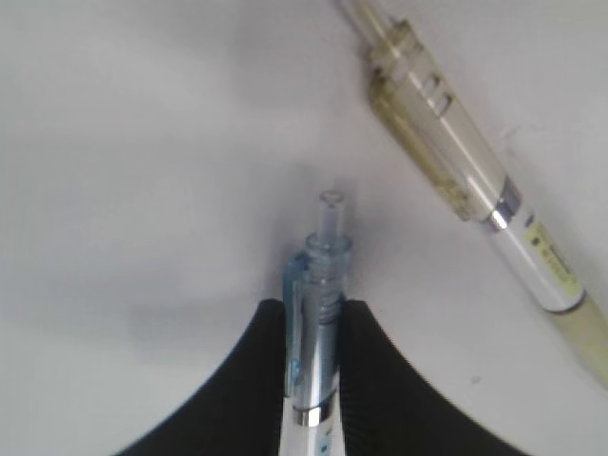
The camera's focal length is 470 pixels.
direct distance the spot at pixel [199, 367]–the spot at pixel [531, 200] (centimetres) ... 10.0
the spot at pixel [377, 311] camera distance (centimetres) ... 12.9
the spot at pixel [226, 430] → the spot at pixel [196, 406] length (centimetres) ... 0.9
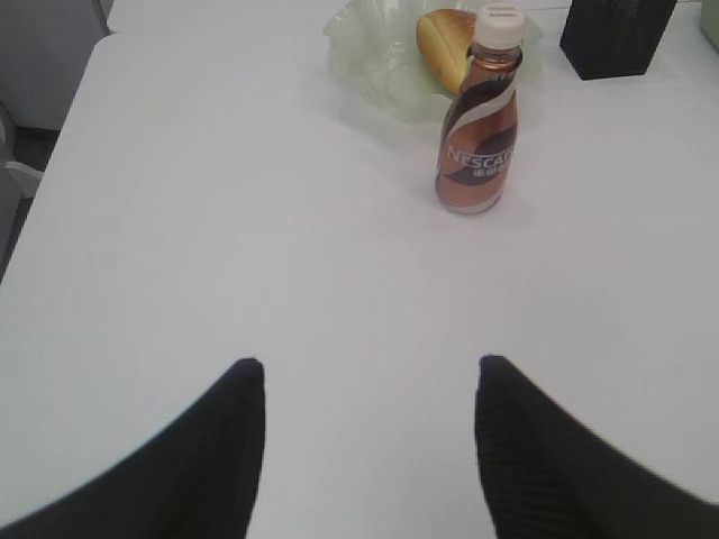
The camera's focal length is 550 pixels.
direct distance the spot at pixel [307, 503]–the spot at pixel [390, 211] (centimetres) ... 24.2
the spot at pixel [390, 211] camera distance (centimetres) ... 47.7
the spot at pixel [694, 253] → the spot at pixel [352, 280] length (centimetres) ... 27.5
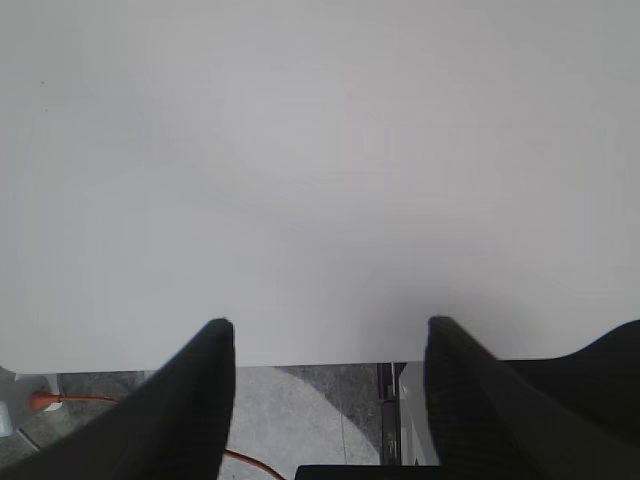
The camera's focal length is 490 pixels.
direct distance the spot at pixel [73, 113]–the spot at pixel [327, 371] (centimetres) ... 97.6
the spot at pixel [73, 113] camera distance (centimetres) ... 33.7
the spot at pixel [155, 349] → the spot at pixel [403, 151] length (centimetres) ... 21.8
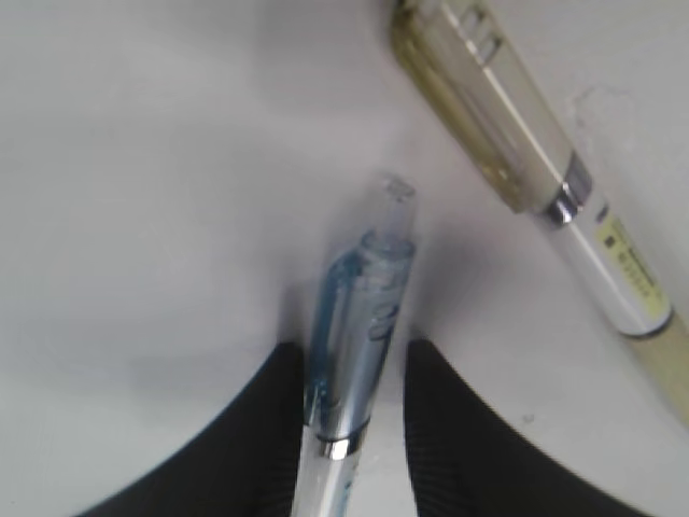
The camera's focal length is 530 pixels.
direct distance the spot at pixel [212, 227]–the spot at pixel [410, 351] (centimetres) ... 5.0
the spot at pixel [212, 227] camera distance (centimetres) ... 11.4
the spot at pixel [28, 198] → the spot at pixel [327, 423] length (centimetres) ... 8.2
